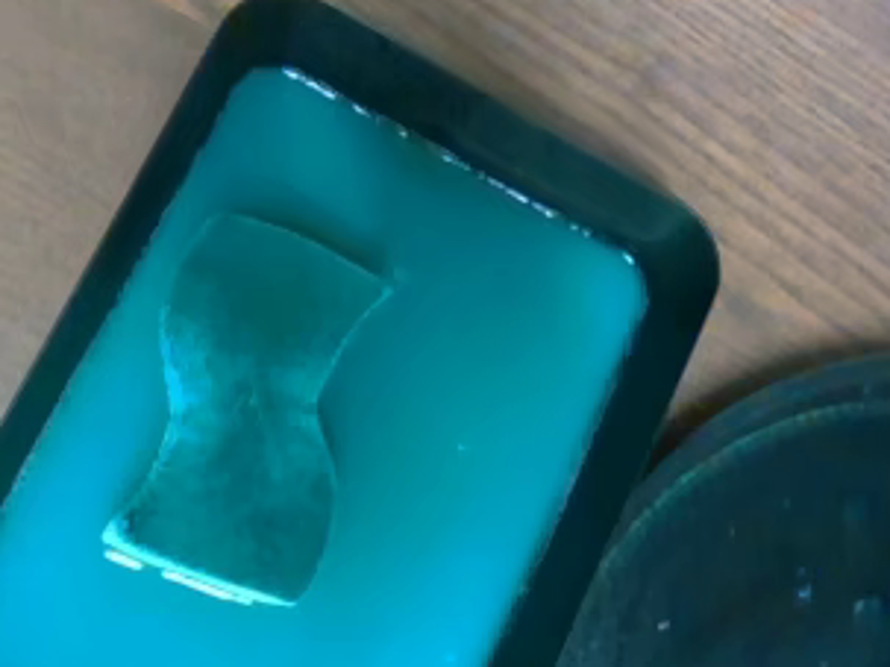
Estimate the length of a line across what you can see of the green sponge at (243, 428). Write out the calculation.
Physical span ≈ 12.0 cm
Endpoints: (201, 589), (294, 234)
Apparent span = √((294 - 201)² + (589 - 234)²) = 367 px
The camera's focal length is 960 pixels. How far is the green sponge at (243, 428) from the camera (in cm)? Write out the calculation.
Depth = focal length × physical span / apparent span = 960 × 12.0 / 367 = 31.4 cm
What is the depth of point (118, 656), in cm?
31.7
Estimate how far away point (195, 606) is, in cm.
32.2
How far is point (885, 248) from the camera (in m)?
0.385
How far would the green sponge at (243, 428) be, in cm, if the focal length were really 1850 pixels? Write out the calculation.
Depth = focal length × physical span / apparent span = 1850 × 12.0 / 367 = 60.5 cm
